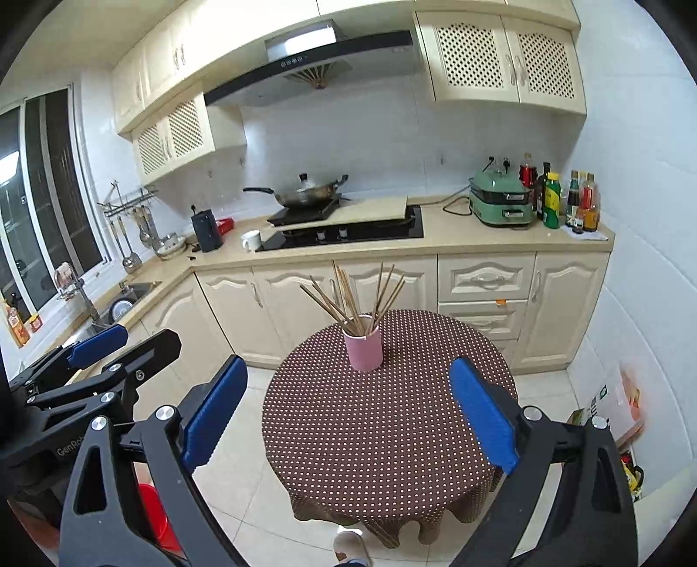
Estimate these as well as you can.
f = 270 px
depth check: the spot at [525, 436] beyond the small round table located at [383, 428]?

No

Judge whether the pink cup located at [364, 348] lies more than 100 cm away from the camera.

No

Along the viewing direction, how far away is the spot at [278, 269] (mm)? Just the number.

1126

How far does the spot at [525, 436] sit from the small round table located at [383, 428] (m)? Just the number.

0.455

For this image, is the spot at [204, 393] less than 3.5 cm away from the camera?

No

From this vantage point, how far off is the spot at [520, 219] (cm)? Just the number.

87.8

